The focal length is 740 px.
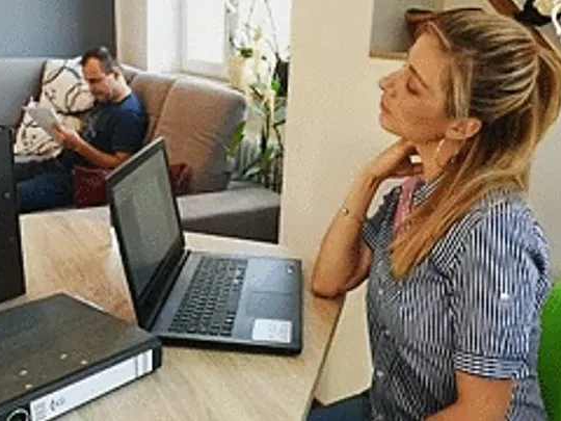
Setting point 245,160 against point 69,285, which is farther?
point 245,160

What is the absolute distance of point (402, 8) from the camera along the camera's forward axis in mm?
1764

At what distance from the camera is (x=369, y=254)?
4.80ft

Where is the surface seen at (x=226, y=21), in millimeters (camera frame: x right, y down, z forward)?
(-265, -936, 3679)

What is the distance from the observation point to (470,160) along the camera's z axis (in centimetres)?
114

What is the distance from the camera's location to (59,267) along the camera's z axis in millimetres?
1416

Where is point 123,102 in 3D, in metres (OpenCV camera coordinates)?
(-0.69, -0.47, 3.22)

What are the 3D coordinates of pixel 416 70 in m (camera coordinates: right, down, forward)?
(0.21, -0.21, 1.15)

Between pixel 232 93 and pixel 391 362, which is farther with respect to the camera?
pixel 232 93

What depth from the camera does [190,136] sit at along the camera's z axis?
10.1ft

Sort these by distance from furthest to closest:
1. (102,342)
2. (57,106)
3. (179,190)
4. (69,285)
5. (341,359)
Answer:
(57,106) → (179,190) → (341,359) → (69,285) → (102,342)

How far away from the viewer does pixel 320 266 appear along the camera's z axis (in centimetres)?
144

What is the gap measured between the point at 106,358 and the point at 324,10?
1.05 m

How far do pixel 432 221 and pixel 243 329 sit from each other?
35 centimetres

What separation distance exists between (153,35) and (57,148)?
3.07 feet

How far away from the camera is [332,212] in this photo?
73.2 inches

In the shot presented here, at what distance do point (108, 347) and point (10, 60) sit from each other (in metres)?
3.22

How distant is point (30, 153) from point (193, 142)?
88cm

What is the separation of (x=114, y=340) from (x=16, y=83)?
308cm

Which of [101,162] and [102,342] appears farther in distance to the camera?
[101,162]

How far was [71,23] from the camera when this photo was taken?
13.7 ft

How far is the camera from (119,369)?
3.34 feet

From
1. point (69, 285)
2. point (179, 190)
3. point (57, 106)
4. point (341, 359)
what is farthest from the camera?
point (57, 106)
